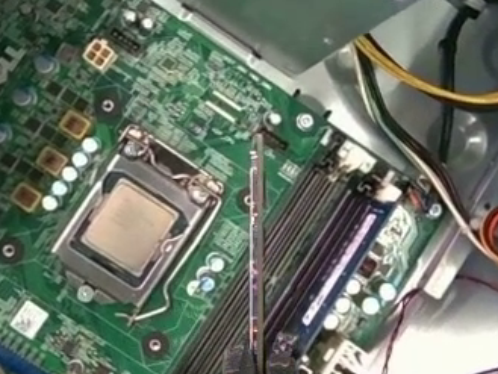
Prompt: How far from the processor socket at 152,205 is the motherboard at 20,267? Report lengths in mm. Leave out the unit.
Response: 63

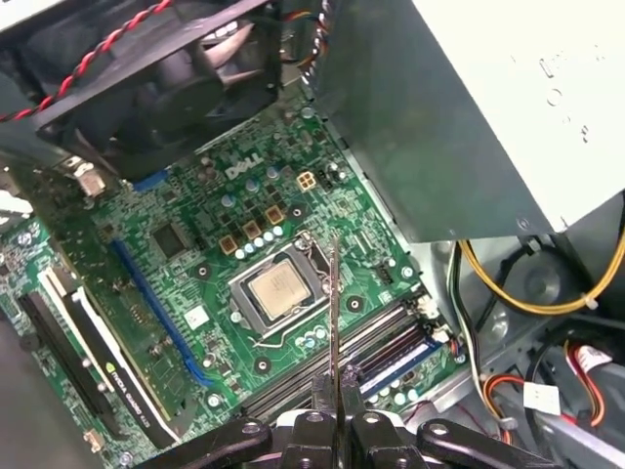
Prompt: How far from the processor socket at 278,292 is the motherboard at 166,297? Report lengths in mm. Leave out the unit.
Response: 75

